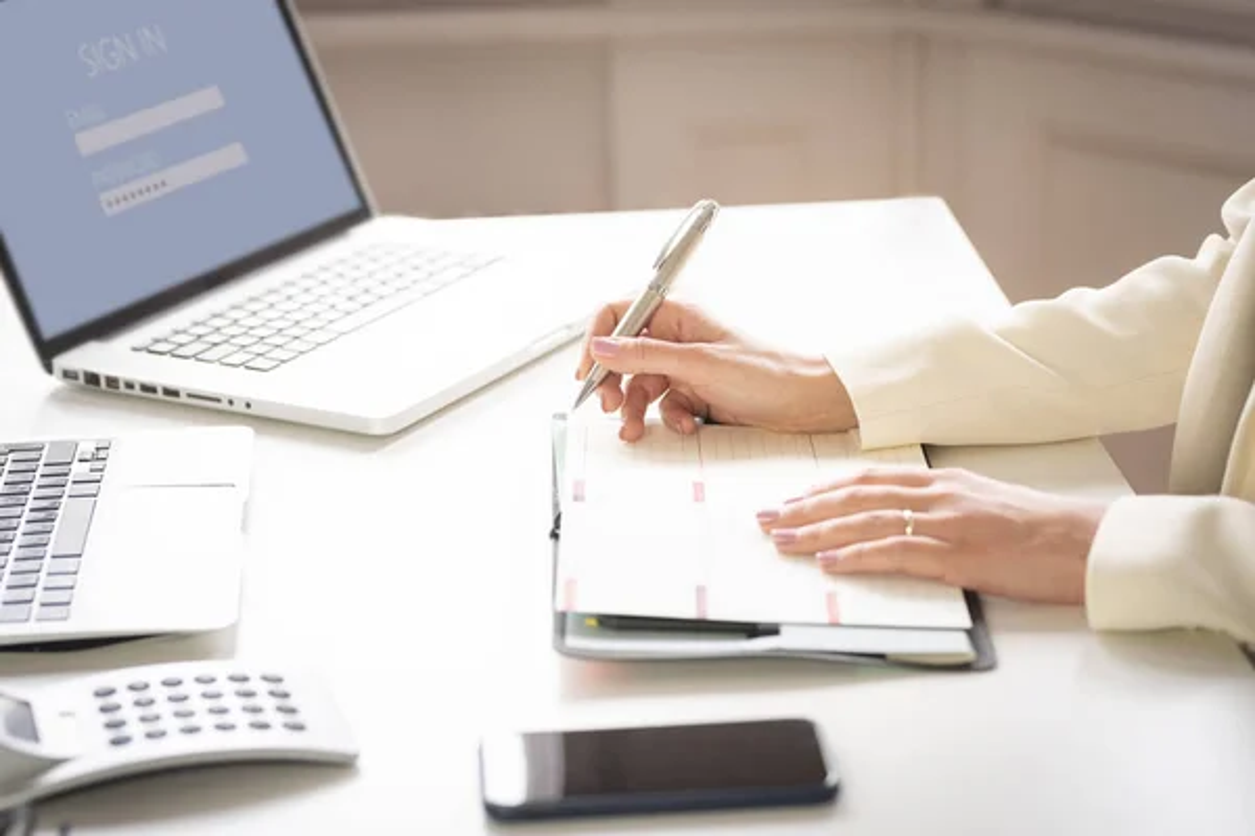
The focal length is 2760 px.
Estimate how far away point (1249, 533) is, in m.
1.105
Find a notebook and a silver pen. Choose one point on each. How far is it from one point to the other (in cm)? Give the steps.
Notebook: at (718, 559), depth: about 114.8 cm
Silver pen: at (657, 285), depth: about 132.1 cm
Offset in the image plane: about 12.4 cm
Depth offset = 132.1 - 114.8 = 17.3 cm
Distance = sqrt(offset in the image plane^2 + depth offset^2) = sqrt(12.4^2 + 17.3^2) = 21.3 cm
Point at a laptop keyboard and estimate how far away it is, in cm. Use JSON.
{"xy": [318, 308], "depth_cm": 144.8}
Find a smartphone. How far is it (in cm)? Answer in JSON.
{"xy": [655, 770], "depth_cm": 103.4}
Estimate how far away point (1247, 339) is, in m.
1.214
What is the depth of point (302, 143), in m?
1.554
